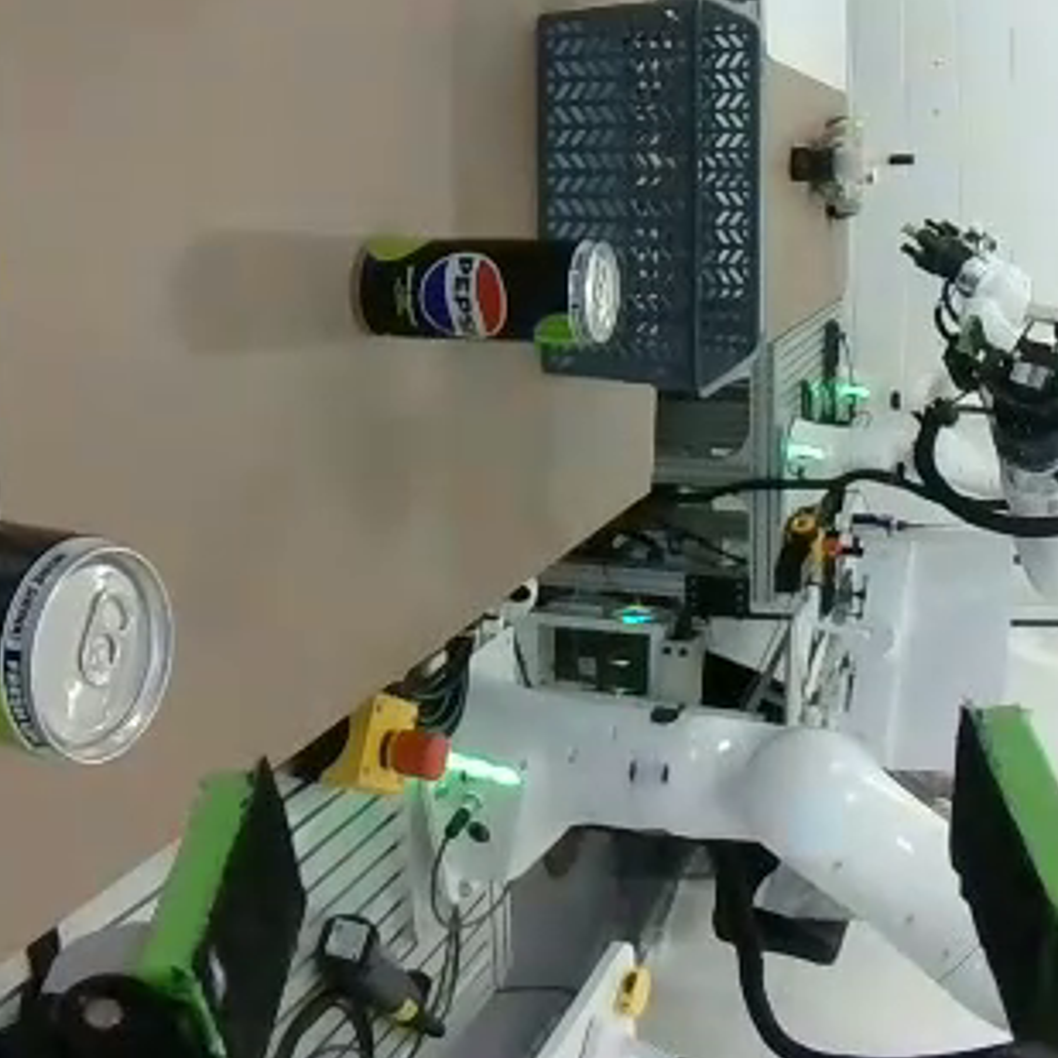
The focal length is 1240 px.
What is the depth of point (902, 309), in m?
4.51
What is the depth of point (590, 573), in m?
3.17
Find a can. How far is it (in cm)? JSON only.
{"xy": [525, 289], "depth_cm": 65.4}
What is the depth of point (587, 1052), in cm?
122.3
